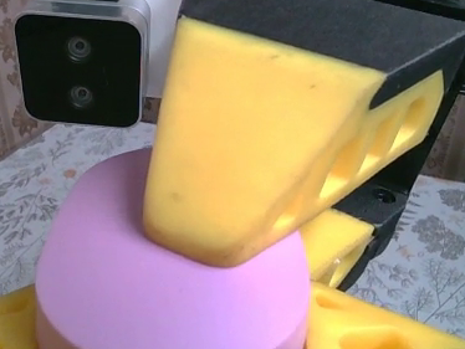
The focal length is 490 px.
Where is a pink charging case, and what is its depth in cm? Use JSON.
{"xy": [154, 338], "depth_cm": 5.6}
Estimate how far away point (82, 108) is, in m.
0.156
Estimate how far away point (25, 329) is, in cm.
6.8
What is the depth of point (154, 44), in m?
0.161
